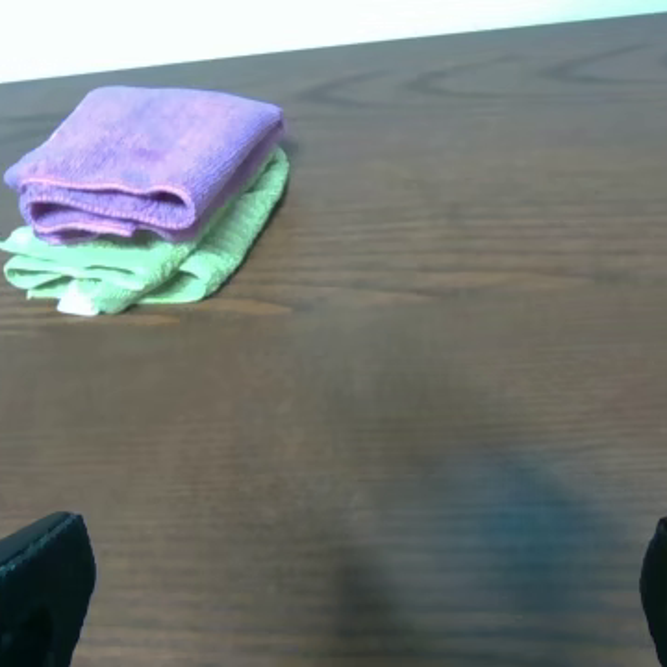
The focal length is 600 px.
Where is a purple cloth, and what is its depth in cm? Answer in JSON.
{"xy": [154, 154], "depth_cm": 31.0}
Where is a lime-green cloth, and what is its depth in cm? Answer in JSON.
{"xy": [104, 275], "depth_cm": 31.0}
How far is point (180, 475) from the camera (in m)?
0.255
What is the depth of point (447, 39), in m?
0.541
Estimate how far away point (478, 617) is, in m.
0.206
